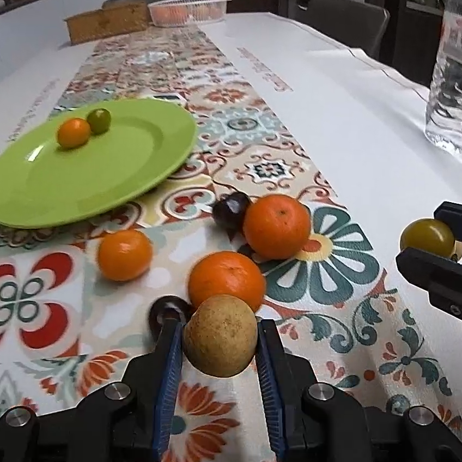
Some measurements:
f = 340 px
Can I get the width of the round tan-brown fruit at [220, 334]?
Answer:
2.5 cm wide.
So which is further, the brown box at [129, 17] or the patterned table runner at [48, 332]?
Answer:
Probably the brown box.
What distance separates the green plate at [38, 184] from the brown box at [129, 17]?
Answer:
They're about 84.7 cm apart.
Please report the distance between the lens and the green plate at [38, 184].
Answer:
I'd say 27.7 cm.
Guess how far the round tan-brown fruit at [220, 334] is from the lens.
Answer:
10.6 cm or so.
